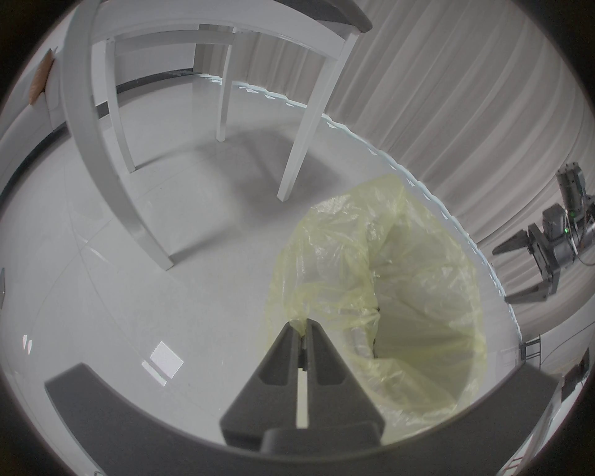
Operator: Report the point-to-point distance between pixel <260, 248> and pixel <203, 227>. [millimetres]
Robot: around 141 millimetres
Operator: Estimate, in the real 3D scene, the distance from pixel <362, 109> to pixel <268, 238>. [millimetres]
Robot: around 1166 millimetres
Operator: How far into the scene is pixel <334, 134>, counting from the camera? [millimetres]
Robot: around 940 millimetres
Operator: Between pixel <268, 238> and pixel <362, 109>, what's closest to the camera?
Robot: pixel <268, 238>
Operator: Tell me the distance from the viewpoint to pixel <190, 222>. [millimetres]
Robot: around 330 millimetres
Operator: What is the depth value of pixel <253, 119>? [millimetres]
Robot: around 713 millimetres
